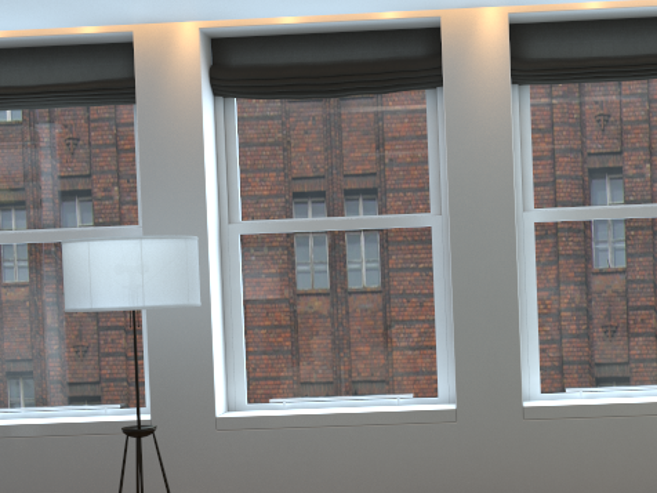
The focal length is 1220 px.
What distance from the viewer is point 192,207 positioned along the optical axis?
7.45m

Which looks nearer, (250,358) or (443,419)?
(443,419)

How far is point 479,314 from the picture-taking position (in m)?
7.21

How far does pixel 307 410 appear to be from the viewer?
7.51 meters

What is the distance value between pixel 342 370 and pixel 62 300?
5.99 feet

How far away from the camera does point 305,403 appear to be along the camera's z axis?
302 inches

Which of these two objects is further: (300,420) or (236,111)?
(236,111)

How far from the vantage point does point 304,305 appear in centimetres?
768

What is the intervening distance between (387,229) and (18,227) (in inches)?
92.2

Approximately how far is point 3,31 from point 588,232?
374cm

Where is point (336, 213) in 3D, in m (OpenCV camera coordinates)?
(0.05, -0.21, 7.71)

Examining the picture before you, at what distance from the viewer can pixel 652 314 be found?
740cm

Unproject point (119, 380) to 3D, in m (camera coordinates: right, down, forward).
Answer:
(-1.31, 0.85, 7.83)

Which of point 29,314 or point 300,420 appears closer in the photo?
point 300,420

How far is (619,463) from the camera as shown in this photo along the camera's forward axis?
708 centimetres

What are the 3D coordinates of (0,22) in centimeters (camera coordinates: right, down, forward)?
(-184, -126, 719)

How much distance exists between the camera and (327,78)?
24.9ft

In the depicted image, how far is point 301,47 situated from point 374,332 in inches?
71.4

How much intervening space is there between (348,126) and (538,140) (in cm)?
119

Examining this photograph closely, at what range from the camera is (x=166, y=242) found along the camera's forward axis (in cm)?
630

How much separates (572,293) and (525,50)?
1519mm
